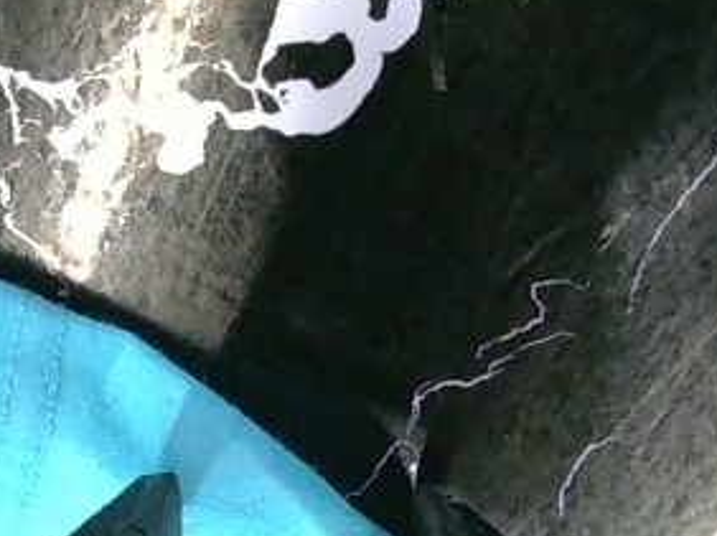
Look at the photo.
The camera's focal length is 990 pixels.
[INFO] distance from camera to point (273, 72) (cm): 12.9
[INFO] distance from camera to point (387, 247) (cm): 13.6
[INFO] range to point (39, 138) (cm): 13.4
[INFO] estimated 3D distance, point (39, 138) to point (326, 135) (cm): 3.9
